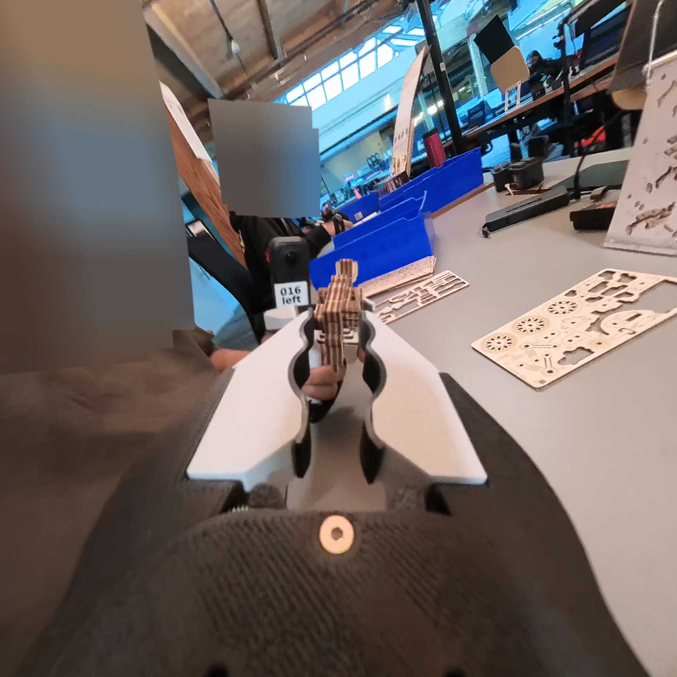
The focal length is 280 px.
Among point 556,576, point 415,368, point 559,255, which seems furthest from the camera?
point 559,255

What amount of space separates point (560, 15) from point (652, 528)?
7587 millimetres

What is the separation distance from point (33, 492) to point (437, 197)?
1.03m

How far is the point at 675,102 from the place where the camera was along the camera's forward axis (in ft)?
0.86

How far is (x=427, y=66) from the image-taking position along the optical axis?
264.5 cm

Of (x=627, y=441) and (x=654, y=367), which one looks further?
(x=654, y=367)

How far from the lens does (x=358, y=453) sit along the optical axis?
26.6 centimetres

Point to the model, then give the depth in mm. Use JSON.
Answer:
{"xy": [335, 318], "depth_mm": 142}

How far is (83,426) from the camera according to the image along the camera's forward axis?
19.7 centimetres

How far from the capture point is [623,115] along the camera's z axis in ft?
6.09

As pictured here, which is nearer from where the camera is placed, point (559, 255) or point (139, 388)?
point (139, 388)

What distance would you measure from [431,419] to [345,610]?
0.05 metres

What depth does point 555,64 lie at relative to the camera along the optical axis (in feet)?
7.38

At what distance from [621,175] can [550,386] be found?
505 millimetres

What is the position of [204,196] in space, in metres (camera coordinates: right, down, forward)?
(-0.871, -0.921, 1.843)

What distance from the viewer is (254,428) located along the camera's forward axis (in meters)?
0.07

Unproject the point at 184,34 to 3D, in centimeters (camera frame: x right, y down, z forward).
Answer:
(-199.4, -394.4, 368.0)

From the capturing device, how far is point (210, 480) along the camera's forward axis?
0.06 metres
